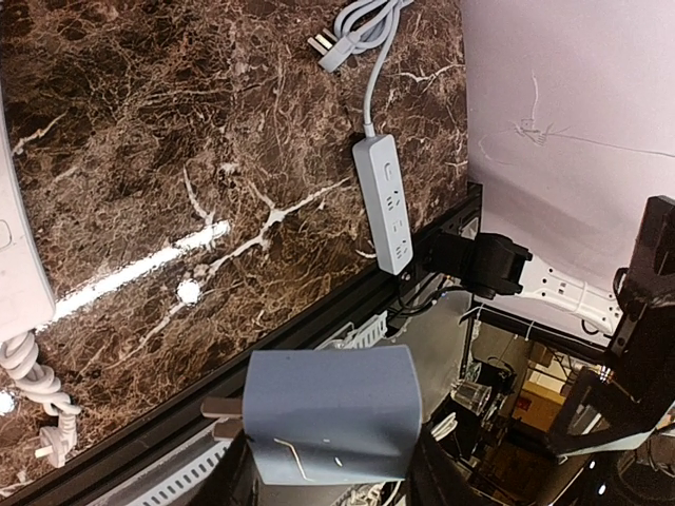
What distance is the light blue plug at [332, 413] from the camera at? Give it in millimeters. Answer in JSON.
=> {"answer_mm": 78}
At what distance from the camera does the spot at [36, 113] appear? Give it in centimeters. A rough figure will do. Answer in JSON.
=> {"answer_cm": 16}
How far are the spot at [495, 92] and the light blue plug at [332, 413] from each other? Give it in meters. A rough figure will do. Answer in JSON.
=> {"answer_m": 0.66}
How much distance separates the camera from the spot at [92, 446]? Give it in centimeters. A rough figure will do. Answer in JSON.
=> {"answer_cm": 23}
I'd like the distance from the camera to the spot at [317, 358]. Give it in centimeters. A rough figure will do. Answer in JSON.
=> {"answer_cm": 9}
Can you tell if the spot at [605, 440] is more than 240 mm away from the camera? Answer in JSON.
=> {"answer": false}
